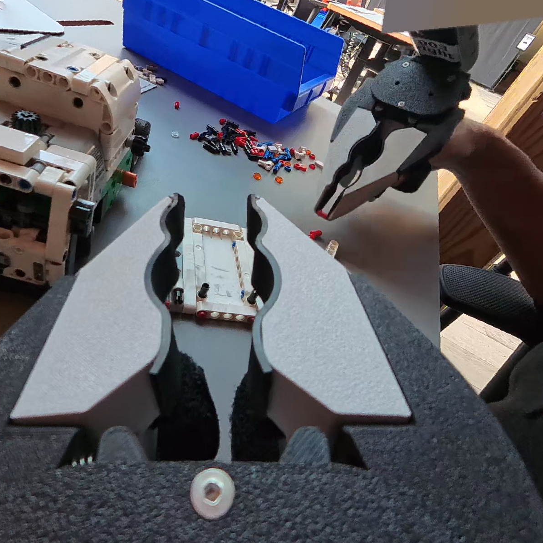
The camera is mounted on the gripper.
Estimate depth: the spot at pixel column 21, row 322. Roughly is fine.
=> 8 cm.
What's the camera depth reading for the spot at pixel column 533, row 383? Roughly is fine.
=> 32 cm.
Which of the blue bin at pixel column 231, row 45 and the spot at pixel column 46, row 349 is at the greater distance from the camera?
=> The blue bin at pixel column 231, row 45.
I want to know how far the spot at pixel column 428, row 191 is from the camera. Roughly is fine.
=> 51 cm.
Say the depth of the spot at pixel column 109, row 312. Roughly is fine.
=> 8 cm.
Which is farther from the spot the photo was taken from, the spot at pixel column 276, row 100 or the spot at pixel column 167, row 220?
=> The spot at pixel column 276, row 100.
